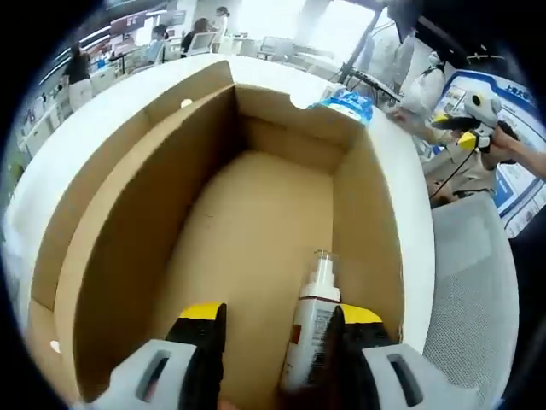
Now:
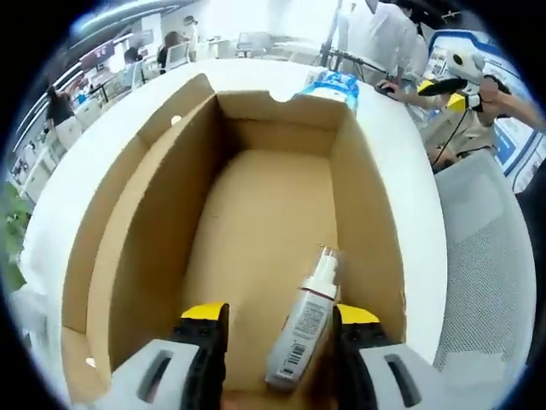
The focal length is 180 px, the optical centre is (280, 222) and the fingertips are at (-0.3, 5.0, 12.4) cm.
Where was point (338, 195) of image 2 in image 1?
[339, 210]
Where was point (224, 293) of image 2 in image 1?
[213, 292]
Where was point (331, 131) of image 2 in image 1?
[341, 148]
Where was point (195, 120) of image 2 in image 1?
[207, 107]
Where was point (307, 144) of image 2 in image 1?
[314, 157]
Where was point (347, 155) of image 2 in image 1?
[356, 172]
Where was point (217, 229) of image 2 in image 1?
[209, 226]
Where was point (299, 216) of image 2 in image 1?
[295, 227]
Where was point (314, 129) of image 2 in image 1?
[324, 143]
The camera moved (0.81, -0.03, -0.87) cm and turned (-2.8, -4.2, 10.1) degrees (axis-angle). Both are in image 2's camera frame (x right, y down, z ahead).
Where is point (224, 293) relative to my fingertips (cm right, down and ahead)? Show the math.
In image 1: (213, 292)
Lens distortion: too large to triangulate
Estimated depth ≈ 14.7 cm
Right of the camera ≈ -5.0 cm
Down from the camera ≈ 6.4 cm
From the fingertips = (right, down, depth) − fingertips = (-5.0, 6.4, 14.7) − (-0.3, 5.0, 12.4) = (-4.7, 1.4, 2.3) cm
If I closed now, would that point be between the fingertips? no
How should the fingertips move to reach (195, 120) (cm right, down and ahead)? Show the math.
In image 1: (207, 107)
Lens distortion: too large to triangulate
Estimated depth ≈ 13.8 cm
Right of the camera ≈ -8.1 cm
Down from the camera ≈ -9.7 cm
From the fingertips = (right, down, depth) − fingertips = (-8.1, -9.7, 13.8) − (-0.3, 5.0, 12.4) = (-7.8, -14.7, 1.4) cm
If I closed now, would that point be between the fingertips? no
